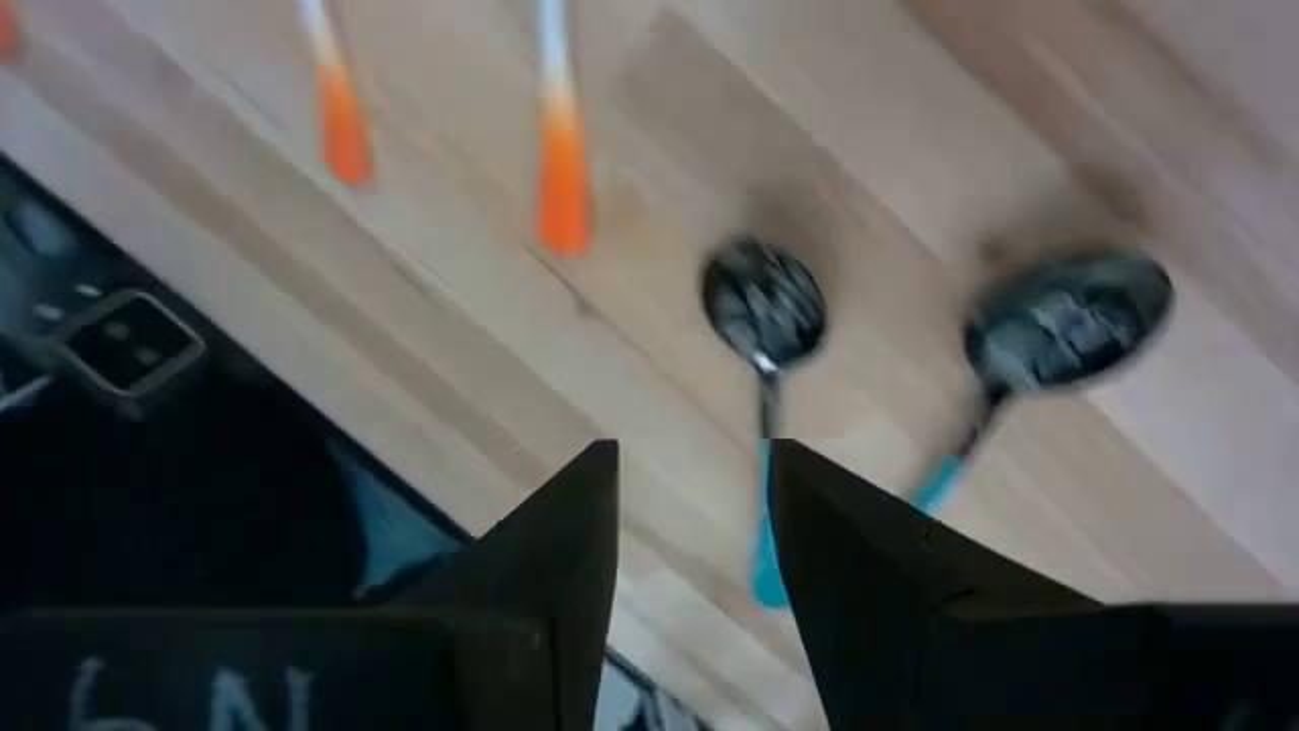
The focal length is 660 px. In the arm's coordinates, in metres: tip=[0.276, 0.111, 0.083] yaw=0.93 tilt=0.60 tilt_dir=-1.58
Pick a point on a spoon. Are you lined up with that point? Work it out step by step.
Spoon: at (764, 303)
Where the gripper would land if lowered straight down: (848, 250)
Error right in the picture ≈ -0.015 m
Error up in the picture ≈ -0.014 m
Picture right, in the arm's axes = (cos(yaw), sin(yaw)) = (cos(0.93), sin(0.93)) = (0.598, 0.802)
Picture up, in the arm's axes = (-sin(yaw), cos(yaw)) = (-0.802, 0.598)
Move = error right × picture right + error up × picture up = -0.015 × (0.598, 0.802) + (-0.014) × (-0.802, 0.598) = (0.002, -0.020) m
Target = tip + move = (0.276, 0.111) + (0.002, -0.020) = (0.278, 0.091) m
Length of the move = √(0.002² + (-0.020)²) = 0.02010 m
Lined up (within 0.02 m)? 0.02010 ≥ 0.02, so no
